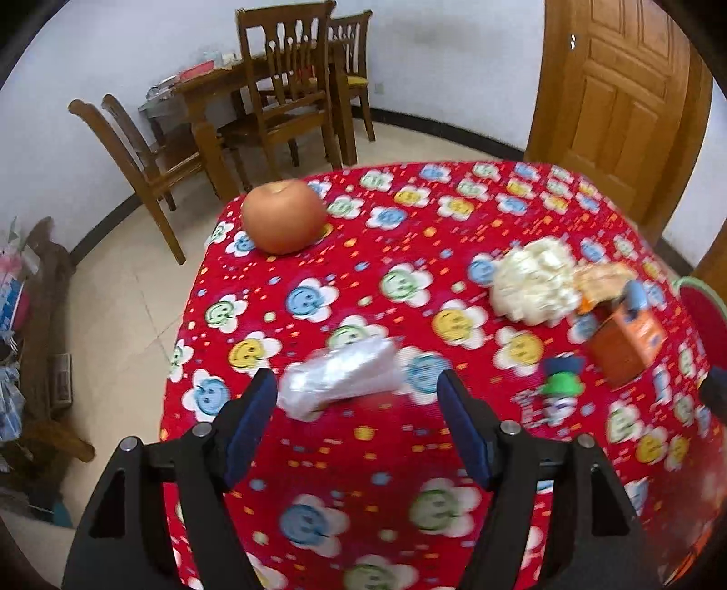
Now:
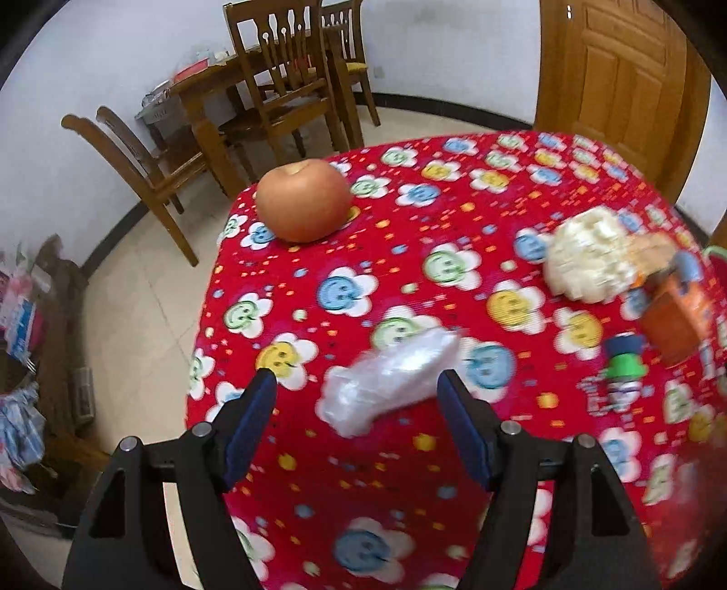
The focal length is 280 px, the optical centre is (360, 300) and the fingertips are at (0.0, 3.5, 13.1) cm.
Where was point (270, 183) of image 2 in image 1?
[255, 199]
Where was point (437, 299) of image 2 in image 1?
[388, 313]
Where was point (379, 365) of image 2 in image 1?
[325, 361]
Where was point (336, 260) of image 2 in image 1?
[306, 272]
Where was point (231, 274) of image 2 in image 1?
[214, 276]
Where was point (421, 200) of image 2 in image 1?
[389, 223]
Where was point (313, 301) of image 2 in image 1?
[282, 306]
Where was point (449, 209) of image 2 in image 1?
[412, 233]
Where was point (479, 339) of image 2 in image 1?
[421, 349]
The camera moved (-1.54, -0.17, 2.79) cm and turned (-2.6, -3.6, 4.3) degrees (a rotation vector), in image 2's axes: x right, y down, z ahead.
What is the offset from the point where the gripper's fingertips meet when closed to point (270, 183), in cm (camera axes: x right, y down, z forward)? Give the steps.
In image 1: (255, 199)
Lens distortion: too large to triangulate
Depth by eye ≈ 18.6 cm
Right of the camera ≈ -6.6 cm
Down from the camera ≈ -8.6 cm
Offset = (right, down, depth) - fingertips = (-6.6, -8.6, 18.6) - (0.0, 3.5, 13.1) = (-6.6, -12.1, 5.5) cm
Between the fingers? no
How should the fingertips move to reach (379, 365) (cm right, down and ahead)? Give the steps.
In image 1: (325, 361)
Lens distortion: small
With the camera's turn undone = (325, 361) rotated by (2.6, 3.6, -4.3) degrees = (347, 349)
Disparity in x = 347 - 379 = -32 px
Pixels from centre = 347 - 360 = -13 px
Depth = (focal length × move right - pixels from centre × move ahead) / disparity = (280 × (-1.54) - (-13) × 2.79) / (-32) = (-431.2 - (-36.27)) / (-32) = -394.93 / (-32) = 12.3 cm
Right of the camera = (x - centre x) × depth / focal length = (379 - 360) × 12.3 / 280 = 0.8 cm
Down from the camera = (y - centre y) × depth / focal length = (365 - 300) × 12.3 / 280 = 2.9 cm
Offset = (right, down, depth) - fingertips = (0.8, 2.9, 12.3) - (0.0, 3.5, 13.1) = (0.8, -0.6, -0.8) cm
Between the fingers? yes
